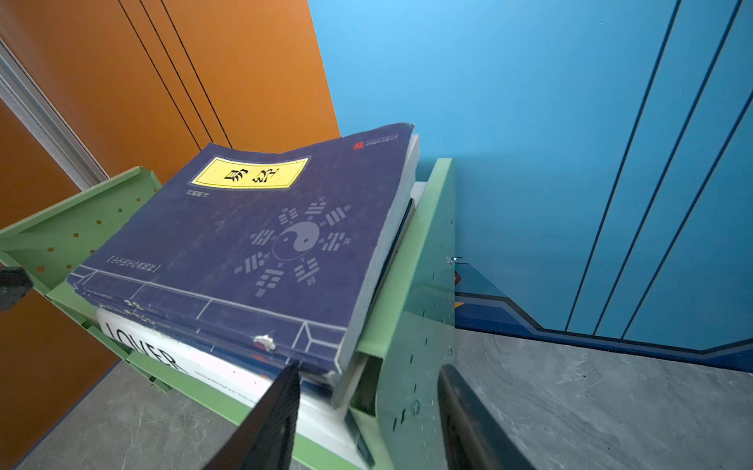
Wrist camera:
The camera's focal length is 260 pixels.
Determine if the end effector, advanced 30 centimeters along its pointing direction, would still be short of the yellow label seen at x=251, y=173.
(A) Yes (B) No
(B)
left shift needed to align gripper with the yellow label seen at x=251, y=173?
(A) No (B) Yes
(B)
up or down in the cam view to aim at the yellow label seen at x=251, y=173
(A) down (B) up
(B)
